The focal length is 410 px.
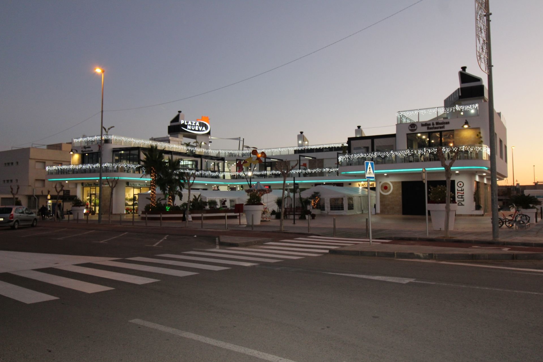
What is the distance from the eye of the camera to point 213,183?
187ft

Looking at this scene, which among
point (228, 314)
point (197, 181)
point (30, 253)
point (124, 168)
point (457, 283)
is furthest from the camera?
point (197, 181)

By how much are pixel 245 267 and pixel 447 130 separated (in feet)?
93.9

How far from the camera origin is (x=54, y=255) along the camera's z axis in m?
12.7

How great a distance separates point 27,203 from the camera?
58.6 m

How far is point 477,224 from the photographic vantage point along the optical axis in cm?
2343

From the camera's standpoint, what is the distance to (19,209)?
26.9 meters

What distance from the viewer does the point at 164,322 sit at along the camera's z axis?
17.8ft

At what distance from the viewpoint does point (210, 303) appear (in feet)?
20.9

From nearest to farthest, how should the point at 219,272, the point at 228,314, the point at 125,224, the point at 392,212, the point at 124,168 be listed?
the point at 228,314 → the point at 219,272 → the point at 125,224 → the point at 392,212 → the point at 124,168

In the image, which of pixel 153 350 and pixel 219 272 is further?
pixel 219 272

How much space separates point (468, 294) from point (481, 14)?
13.1m

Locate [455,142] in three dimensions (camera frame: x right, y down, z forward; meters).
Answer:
(14.94, -3.14, 33.11)

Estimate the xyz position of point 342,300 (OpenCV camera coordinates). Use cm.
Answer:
(114, 192, 657)

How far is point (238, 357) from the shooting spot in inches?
167

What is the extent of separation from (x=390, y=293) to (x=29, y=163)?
63.1 m

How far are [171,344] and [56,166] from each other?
165 ft

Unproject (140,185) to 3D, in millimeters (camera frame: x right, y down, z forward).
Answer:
(-15565, 594, 48698)

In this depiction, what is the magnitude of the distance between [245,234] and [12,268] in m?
11.2

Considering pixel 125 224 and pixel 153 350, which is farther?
pixel 125 224

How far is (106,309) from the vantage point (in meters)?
6.10

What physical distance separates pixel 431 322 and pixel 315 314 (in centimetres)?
152
